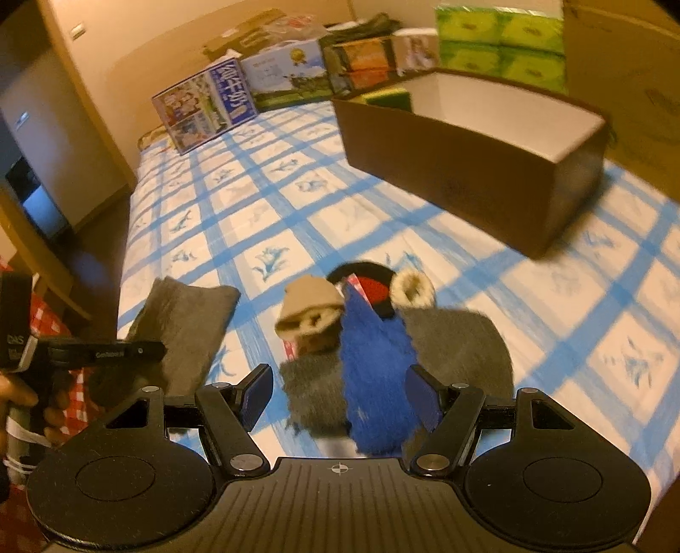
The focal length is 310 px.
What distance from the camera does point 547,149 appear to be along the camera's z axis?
39.1cm

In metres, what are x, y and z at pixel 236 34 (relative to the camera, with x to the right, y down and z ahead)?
(-0.479, -1.204, 1.062)

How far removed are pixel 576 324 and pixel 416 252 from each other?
0.182 m

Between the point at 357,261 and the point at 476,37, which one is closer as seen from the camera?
the point at 357,261

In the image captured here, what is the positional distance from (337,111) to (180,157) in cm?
63.9

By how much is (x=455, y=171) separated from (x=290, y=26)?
50.98 inches

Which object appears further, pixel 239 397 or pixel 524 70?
pixel 524 70

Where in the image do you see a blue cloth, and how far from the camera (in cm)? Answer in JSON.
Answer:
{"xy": [376, 374], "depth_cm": 20.5}

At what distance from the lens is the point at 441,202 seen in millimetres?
361

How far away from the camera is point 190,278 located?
1.313 feet

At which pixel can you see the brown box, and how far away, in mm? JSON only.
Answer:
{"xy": [467, 169], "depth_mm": 293}

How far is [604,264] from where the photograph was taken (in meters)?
0.256

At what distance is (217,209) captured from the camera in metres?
0.508

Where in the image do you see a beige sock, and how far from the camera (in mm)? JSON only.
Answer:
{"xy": [310, 304], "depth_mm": 259}

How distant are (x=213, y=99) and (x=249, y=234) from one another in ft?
2.146

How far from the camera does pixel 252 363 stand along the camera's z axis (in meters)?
0.290

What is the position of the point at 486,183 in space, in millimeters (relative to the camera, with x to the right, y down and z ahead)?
(147, -109, 280)

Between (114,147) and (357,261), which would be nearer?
(357,261)

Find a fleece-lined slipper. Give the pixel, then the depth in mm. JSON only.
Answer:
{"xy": [411, 287], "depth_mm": 278}

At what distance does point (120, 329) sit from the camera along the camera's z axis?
0.374 m

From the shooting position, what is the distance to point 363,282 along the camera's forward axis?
0.307 m
